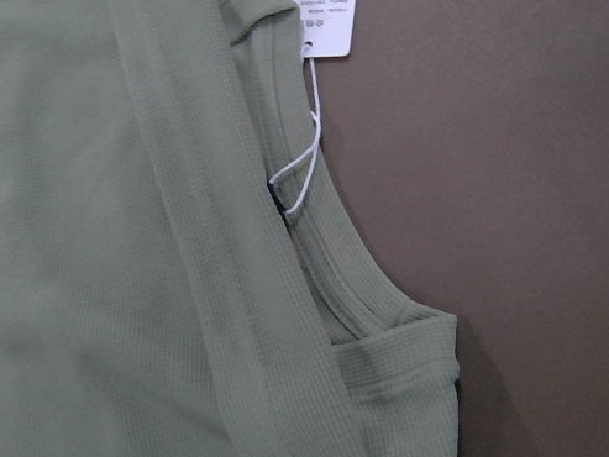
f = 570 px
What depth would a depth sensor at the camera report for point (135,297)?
27.0 centimeters
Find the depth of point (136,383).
26.0 centimeters
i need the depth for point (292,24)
26.3 centimeters
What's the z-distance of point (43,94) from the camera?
30.1 centimeters
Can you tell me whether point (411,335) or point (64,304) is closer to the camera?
point (411,335)
